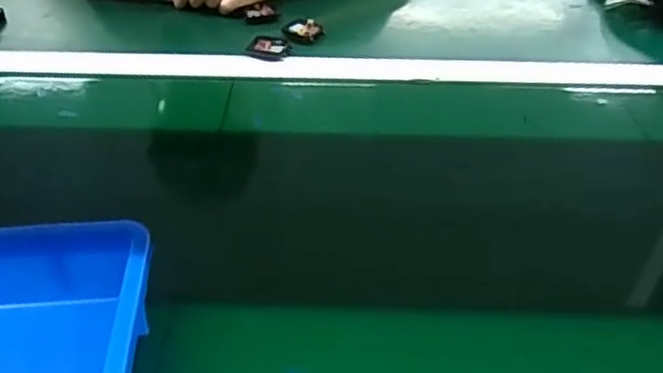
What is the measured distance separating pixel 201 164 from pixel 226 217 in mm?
111

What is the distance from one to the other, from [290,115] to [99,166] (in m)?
0.44

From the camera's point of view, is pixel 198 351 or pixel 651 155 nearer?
pixel 198 351

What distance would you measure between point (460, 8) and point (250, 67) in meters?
0.31

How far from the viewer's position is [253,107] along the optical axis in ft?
2.05

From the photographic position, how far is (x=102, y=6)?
2.655 feet

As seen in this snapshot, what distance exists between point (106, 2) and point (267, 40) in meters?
0.27

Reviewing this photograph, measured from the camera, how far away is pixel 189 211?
3.401ft

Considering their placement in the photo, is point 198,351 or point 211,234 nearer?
point 198,351

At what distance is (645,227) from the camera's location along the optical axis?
0.86m

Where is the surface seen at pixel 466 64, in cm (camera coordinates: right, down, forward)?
(15.5, -14.1, 70.3)

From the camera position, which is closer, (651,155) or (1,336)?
(1,336)

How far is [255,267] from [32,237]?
72.0 centimetres

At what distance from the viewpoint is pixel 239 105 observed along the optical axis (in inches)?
24.58

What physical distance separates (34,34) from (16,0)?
0.351 ft

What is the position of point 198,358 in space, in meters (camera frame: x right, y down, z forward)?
(-0.086, 0.111, 0.392)

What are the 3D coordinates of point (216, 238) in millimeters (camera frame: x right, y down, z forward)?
(-204, 92, 1074)

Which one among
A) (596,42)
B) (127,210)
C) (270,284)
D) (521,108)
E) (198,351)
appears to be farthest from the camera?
(270,284)

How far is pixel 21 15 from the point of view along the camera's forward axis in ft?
2.55

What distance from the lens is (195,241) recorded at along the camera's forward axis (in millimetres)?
1052

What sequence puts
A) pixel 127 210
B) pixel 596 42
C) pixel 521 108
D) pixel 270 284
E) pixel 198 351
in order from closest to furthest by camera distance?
pixel 198 351
pixel 521 108
pixel 596 42
pixel 127 210
pixel 270 284

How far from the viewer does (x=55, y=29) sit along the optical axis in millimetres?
754

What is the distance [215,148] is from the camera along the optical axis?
1042 millimetres
